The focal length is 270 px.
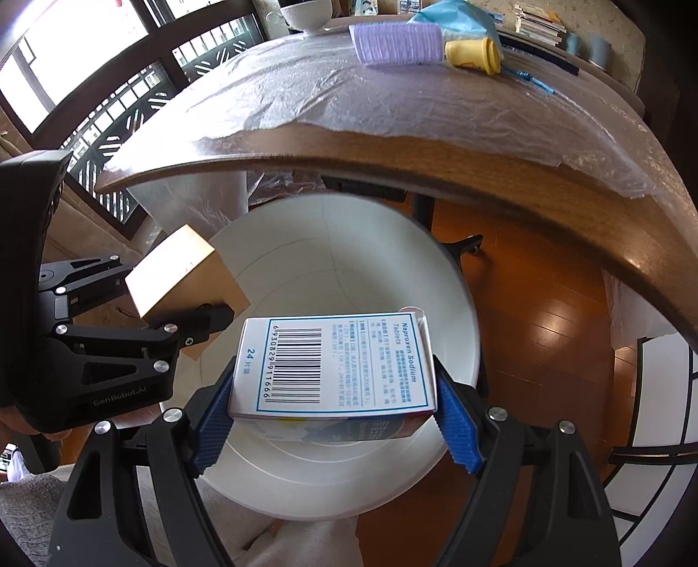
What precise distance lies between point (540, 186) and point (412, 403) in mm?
107

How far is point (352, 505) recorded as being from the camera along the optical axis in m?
0.141

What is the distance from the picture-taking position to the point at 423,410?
0.084 meters

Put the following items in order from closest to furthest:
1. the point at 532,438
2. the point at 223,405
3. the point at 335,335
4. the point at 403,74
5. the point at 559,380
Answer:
1. the point at 532,438
2. the point at 223,405
3. the point at 335,335
4. the point at 403,74
5. the point at 559,380

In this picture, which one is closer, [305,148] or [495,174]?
[495,174]

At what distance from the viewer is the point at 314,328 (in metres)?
0.109

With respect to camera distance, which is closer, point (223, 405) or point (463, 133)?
point (223, 405)

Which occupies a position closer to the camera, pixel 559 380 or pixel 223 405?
pixel 223 405

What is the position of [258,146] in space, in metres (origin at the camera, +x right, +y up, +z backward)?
(-0.046, 0.087, -0.136)

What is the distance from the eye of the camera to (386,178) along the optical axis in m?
0.111

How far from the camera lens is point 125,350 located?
0.095m

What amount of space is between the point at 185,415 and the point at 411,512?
854 millimetres

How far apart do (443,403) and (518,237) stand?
3.732ft

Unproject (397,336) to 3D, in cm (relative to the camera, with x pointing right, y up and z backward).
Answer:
(2.4, -1.6, -10.4)

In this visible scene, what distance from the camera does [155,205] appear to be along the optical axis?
0.320 m

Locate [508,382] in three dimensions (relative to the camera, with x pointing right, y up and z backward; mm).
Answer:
(572, -294, -737)

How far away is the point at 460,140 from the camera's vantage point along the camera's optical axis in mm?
106

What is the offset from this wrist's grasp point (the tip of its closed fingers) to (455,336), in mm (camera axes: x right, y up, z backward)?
(81, 8, -44)

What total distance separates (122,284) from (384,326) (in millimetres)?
162

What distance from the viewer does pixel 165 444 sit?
0.055m

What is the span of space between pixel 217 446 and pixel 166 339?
0.058 metres

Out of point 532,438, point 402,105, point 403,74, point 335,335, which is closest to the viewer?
point 532,438

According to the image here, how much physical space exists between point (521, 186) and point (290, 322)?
0.117 m

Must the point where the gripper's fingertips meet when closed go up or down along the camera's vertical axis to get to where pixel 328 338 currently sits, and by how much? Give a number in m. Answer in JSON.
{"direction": "up", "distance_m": 0.019}

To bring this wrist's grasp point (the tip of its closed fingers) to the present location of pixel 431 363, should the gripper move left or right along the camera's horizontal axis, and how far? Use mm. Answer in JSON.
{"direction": "right", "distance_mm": 34}

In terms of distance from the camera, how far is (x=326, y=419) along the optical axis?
85mm

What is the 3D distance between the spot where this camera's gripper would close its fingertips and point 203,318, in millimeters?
78
